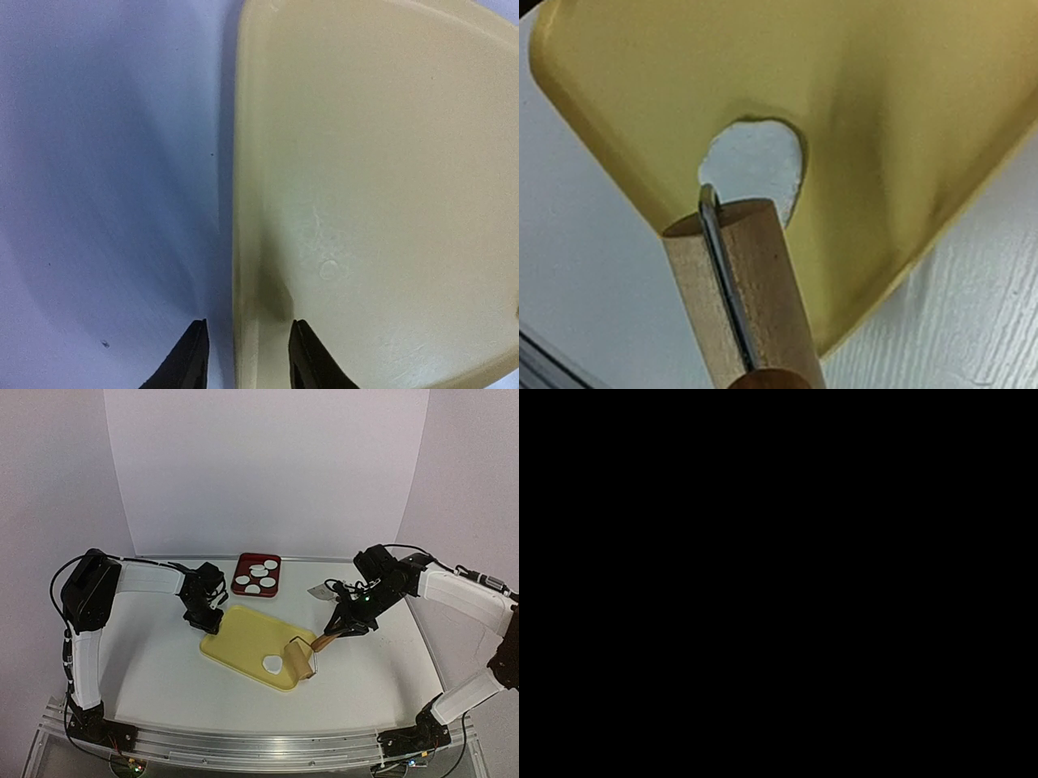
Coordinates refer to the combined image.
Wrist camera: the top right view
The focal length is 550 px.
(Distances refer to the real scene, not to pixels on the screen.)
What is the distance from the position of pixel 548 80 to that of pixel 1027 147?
319mm

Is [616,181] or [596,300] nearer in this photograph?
[616,181]

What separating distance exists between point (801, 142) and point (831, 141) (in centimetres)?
1.6

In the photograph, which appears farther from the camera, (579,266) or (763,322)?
(579,266)

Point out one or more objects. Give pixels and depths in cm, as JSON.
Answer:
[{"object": "wooden roller", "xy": [743, 285], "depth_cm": 16.3}, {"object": "yellow board", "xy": [825, 27], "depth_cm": 24.6}]

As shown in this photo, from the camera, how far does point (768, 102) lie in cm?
26.9

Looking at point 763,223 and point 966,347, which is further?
point 966,347

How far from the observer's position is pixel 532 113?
40.0 cm

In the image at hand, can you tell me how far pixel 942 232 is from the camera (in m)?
0.218

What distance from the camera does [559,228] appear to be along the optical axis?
39.7 cm

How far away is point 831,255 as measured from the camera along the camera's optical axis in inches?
10.19

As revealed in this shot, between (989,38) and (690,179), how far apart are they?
17.7cm

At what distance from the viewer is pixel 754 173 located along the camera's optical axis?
0.868 ft

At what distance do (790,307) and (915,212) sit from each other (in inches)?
3.40

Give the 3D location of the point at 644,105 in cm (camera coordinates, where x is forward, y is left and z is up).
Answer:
(32.0, 8.0, 5.5)

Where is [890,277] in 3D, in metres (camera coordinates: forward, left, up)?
(0.237, -0.050, -0.037)

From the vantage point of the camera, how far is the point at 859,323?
24.8 centimetres

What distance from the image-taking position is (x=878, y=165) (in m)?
0.239
